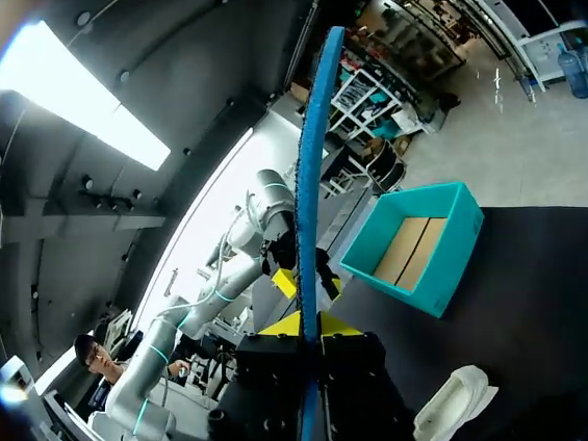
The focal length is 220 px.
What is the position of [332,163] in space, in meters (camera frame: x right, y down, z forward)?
(0.596, -0.900, 3.340)

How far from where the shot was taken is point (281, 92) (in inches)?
186.45

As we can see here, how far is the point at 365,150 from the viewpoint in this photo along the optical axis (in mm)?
3670

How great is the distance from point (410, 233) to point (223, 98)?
470.7 centimetres

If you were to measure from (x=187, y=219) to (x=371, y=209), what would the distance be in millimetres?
4275

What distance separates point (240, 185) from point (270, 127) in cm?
154.9

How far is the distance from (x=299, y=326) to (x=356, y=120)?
4.27 meters

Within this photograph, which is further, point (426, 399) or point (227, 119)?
point (227, 119)

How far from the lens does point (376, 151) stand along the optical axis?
3.50 metres

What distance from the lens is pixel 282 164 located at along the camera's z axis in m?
4.88

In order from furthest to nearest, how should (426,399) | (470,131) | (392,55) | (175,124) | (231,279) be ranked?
(175,124)
(392,55)
(470,131)
(231,279)
(426,399)

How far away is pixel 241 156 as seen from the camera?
4791mm

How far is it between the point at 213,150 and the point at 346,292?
4.66 metres

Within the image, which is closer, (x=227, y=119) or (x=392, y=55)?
(x=392, y=55)

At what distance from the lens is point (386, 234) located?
746mm

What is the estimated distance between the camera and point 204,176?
179.07 inches

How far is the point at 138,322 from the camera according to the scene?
423.7 cm

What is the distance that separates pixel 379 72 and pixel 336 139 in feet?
7.24

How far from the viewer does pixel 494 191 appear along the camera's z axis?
1.14 m

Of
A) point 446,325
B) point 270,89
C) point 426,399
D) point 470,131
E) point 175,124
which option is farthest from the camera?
point 270,89

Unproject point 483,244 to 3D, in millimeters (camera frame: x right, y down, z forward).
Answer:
(456, 53, 380)

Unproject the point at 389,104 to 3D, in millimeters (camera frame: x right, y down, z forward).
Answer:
(1410, -1797, 2766)

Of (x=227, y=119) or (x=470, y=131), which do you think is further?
(x=227, y=119)
